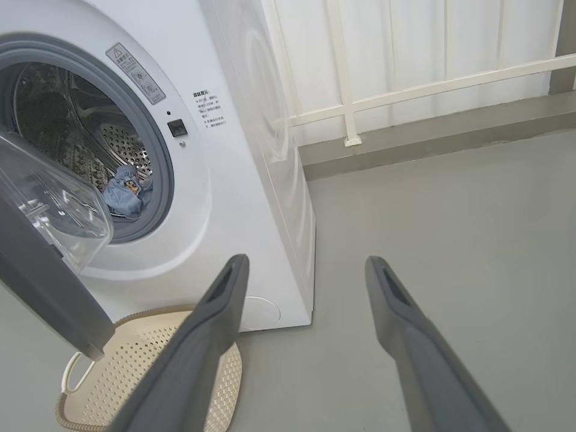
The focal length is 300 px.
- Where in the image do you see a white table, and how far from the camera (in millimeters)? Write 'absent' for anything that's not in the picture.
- absent
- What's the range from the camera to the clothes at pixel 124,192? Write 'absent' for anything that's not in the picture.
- Close to 529 millimeters.
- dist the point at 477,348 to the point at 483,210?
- Around 413 millimeters, point to point.
